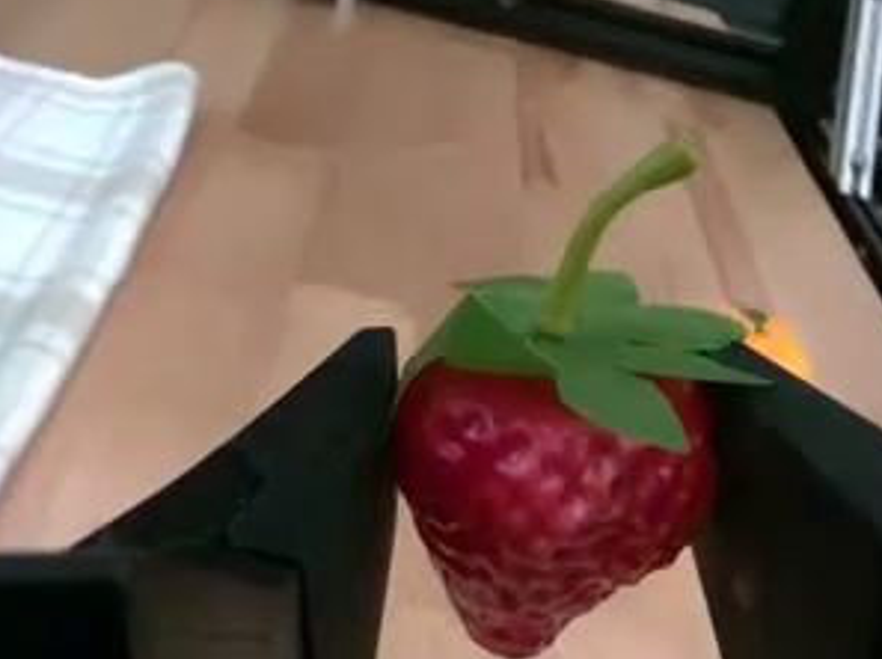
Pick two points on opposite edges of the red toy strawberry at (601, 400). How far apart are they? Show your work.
Actual size ≈ 3.9 cm
Endpoints: (419, 532), (720, 315)
Size in the image = sqrt((720 - 419)^2 + (532 - 315)^2) = 371 px
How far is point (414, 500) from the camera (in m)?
0.090
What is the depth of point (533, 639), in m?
0.096
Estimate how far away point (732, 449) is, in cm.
8.5
